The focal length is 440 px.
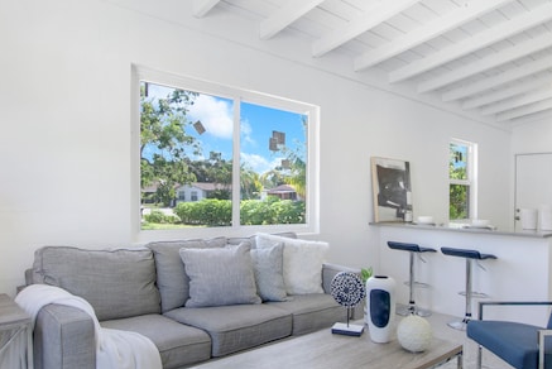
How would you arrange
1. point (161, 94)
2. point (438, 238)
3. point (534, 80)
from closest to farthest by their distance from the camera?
point (161, 94), point (438, 238), point (534, 80)

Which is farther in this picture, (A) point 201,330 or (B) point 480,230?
(B) point 480,230

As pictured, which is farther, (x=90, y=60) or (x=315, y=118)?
(x=315, y=118)

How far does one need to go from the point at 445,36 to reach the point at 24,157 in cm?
379

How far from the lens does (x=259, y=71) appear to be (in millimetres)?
3941

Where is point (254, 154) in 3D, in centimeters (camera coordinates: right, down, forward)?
(-19, -28, 410)

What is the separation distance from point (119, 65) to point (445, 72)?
389 cm

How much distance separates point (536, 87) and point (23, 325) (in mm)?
6183

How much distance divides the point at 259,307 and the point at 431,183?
3.72 meters

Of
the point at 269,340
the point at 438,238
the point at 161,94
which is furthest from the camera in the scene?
the point at 438,238

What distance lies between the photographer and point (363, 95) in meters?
4.90

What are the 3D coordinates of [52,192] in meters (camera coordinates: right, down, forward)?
(-1.42, 0.05, 2.86)

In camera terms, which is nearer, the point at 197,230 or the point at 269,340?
the point at 269,340

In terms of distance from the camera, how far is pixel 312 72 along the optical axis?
4.37m

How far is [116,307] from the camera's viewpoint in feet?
8.88

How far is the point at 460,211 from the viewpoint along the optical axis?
6.52 meters

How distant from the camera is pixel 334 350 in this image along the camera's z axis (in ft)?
7.03

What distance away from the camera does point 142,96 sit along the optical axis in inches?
132

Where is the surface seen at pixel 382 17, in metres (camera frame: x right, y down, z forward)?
(0.88, -1.39, 3.54)

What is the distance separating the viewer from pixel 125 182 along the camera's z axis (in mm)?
3156

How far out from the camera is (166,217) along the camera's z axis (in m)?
3.50

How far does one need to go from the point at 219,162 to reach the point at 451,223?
142 inches

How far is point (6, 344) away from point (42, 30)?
1.85 m
